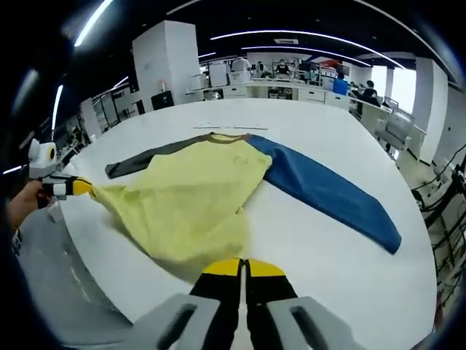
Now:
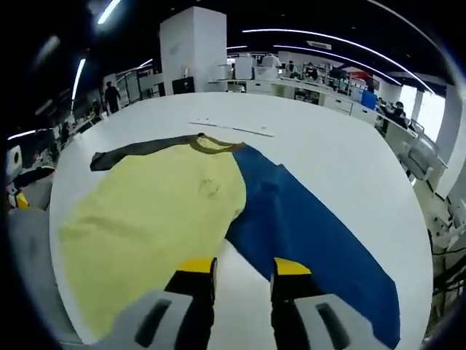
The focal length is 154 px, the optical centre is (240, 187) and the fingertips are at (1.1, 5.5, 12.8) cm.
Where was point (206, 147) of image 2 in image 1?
[222, 140]
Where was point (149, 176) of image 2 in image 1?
[185, 164]
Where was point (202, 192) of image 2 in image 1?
[237, 163]
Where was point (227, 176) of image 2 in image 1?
[250, 152]
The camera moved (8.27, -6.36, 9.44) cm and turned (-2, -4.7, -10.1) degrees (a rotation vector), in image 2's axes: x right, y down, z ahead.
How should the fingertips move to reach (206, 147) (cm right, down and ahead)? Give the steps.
Same point in image 1: (222, 140)
Lens distortion: small
With the camera's turn undone = (222, 140) rotated by (2, 4.7, 10.1) degrees = (244, 133)
Shift in x = 244 - 206 = 38 px
Pixels from centre = 244 - 240 = 4 px
Depth = (focal length * move right - pixels from centre * move ahead) / shift = (154 * 8.27 - 4 * 9.44) / 38 = (1273.58 - 37.76) / 38 = 1235.82 / 38 = 32.5 cm
Right of the camera ~ -7.4 cm
Down from the camera ~ -8.7 cm
Offset = (right, down, depth) - fingertips = (-7.4, -8.7, 32.5) - (1.1, 5.5, 12.8) = (-8.5, -14.2, 19.7) cm
Between the fingers? no
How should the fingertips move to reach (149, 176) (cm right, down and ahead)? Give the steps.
Same point in image 1: (185, 164)
Lens distortion: too large to triangulate
Depth ~ 25.5 cm
Right of the camera ~ -17.1 cm
Down from the camera ~ -2.2 cm
Offset = (right, down, depth) - fingertips = (-17.1, -2.2, 25.5) - (1.1, 5.5, 12.8) = (-18.2, -7.7, 12.7) cm
Between the fingers? no
